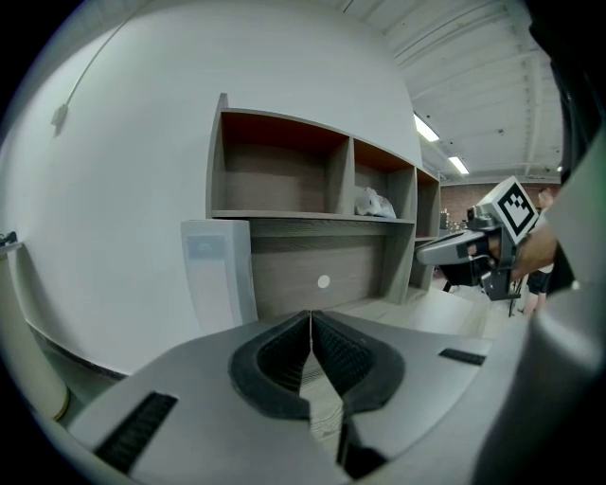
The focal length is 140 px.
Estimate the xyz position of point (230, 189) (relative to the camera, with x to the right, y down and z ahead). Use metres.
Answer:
(-0.199, -0.140, 0.346)

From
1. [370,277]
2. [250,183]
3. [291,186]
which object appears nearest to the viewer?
[250,183]

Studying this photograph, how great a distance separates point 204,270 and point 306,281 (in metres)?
0.376

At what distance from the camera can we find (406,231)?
1.582ft

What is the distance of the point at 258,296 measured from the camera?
0.420 m

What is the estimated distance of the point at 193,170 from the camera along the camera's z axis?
30.3cm

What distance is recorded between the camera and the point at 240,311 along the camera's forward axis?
0.147 m

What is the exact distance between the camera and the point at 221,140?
25.0 centimetres

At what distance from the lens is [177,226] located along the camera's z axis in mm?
310

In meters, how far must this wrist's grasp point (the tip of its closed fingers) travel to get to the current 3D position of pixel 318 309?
0.443

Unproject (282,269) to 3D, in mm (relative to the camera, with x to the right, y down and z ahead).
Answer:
(-69, 85, 436)

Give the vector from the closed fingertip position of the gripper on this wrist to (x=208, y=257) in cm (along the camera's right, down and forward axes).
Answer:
(-10.4, -3.8, 1.8)

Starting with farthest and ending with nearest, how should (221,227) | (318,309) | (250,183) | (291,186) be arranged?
(318,309) > (291,186) > (250,183) > (221,227)

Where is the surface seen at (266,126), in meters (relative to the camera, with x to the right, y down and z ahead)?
(-0.088, -0.266, 0.270)

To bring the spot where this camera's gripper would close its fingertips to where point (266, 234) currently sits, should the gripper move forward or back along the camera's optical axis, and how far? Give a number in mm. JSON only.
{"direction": "forward", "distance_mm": 279}

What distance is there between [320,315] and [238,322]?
111 millimetres

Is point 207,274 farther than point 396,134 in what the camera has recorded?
No

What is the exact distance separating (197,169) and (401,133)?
35.47 inches

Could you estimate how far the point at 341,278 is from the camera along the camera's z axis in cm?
52.3

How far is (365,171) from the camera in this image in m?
0.497

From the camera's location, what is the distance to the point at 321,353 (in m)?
0.088

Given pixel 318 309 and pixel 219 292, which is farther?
pixel 318 309

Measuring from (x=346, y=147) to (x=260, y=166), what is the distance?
0.237m

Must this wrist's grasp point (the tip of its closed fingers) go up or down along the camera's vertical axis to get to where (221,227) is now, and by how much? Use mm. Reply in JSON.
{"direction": "up", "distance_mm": 67}

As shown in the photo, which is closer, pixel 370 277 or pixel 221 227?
pixel 221 227

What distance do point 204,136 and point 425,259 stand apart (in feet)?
1.875

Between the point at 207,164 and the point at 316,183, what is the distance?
0.312 meters
